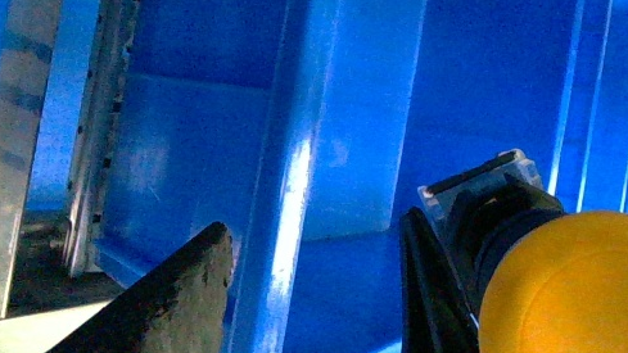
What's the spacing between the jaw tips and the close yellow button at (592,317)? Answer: About 0.035 metres from the close yellow button at (592,317).
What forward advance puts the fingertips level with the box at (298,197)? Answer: Approximately 0.076 metres.
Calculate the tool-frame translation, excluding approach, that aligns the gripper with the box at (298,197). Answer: To center the box at (298,197) on the tool axis, the gripper moves 0.042 metres to the left and 0.050 metres down.
